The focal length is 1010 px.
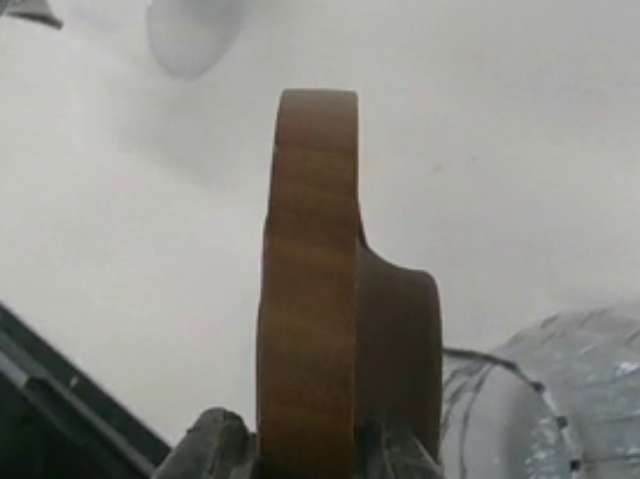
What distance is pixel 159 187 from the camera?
583 millimetres

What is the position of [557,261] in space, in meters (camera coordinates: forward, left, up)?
(0.397, -0.094, -0.009)

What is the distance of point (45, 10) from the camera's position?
50.7cm

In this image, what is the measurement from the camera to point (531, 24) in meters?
0.418

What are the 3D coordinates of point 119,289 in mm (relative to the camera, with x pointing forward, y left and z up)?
(600, 119, -31)

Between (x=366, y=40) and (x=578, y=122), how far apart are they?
0.125m

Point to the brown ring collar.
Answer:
[315, 282]

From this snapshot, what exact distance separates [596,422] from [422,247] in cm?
16.4

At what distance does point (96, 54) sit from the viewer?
640 millimetres

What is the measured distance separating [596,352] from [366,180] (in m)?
0.160

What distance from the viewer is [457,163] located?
43.7 cm

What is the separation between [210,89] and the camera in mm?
558

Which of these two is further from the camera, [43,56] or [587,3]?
[43,56]

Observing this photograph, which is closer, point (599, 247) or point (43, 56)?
point (599, 247)

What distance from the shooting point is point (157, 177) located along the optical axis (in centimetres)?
58.3

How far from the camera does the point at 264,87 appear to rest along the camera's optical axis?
527 mm

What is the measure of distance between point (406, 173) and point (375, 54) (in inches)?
2.41
